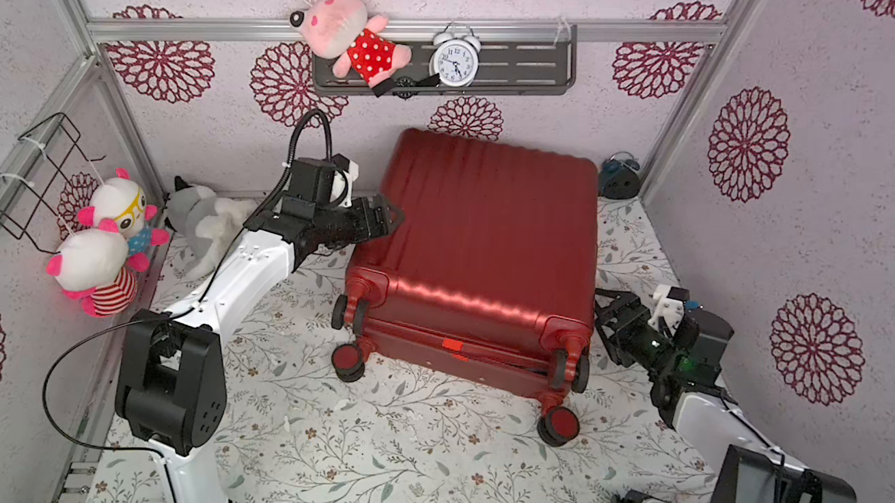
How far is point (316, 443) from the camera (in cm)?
86.4
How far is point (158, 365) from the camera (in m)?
0.540
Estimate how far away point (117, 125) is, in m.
1.077
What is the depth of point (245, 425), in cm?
88.5
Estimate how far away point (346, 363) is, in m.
0.911
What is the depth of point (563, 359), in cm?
74.7
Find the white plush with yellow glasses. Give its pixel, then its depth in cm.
(117, 205), 95.2 cm
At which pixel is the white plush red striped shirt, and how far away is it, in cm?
(88, 264), 86.7 cm
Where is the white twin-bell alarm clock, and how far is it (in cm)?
(456, 51), 92.1 cm
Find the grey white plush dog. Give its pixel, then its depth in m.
(195, 212), 1.076 m
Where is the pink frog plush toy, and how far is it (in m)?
(343, 31), 0.849 m
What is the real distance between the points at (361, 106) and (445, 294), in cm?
51.6
